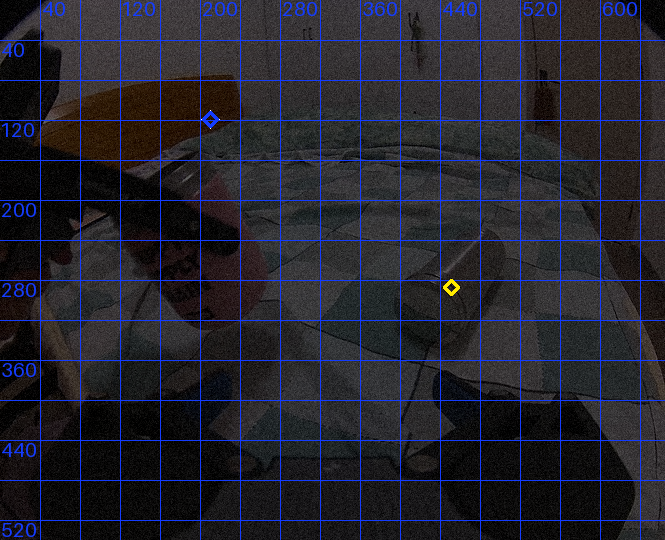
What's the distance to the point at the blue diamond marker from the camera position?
170.6 centimetres
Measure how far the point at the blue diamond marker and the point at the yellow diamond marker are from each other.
212.6 centimetres
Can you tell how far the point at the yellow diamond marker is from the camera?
21.8 centimetres
